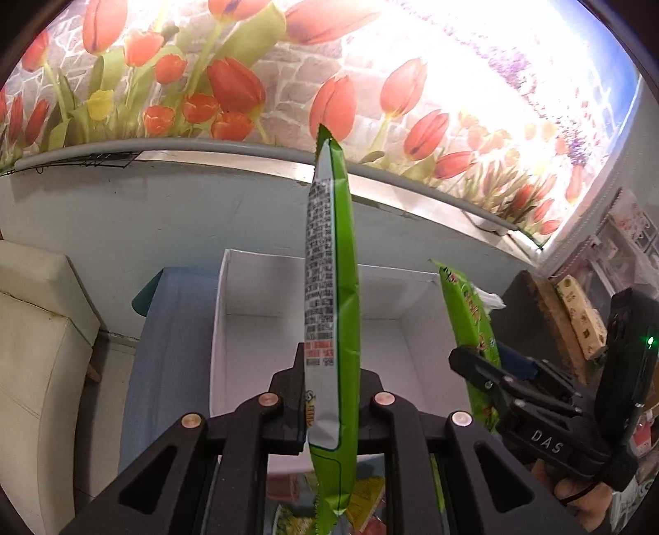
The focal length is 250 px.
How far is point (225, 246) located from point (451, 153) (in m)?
0.427

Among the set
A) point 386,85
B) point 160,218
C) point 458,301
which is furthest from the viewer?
point 160,218

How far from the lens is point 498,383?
0.396ft

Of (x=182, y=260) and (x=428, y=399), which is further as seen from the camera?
(x=182, y=260)

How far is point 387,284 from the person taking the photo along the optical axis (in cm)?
32.9

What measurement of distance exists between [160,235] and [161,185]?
10.7 cm

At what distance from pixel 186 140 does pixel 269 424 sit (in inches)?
13.19

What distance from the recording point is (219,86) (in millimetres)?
215

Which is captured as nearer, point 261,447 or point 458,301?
point 261,447

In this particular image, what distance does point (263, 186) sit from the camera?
365 mm

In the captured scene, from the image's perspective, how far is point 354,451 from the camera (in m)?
0.063

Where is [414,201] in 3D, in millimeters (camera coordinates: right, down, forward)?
(180, -167, 469)

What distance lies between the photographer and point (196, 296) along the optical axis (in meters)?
0.329

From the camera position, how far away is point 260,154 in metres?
0.297

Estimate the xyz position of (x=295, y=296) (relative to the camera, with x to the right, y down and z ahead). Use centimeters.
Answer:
(-3.6, 1.4, 31.4)

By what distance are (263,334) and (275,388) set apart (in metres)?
0.242

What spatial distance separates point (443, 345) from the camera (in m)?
0.317

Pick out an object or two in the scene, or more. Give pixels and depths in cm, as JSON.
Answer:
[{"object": "green seaweed packet", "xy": [333, 288], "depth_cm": 7.1}, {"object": "white box", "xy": [255, 296], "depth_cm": 30.3}]
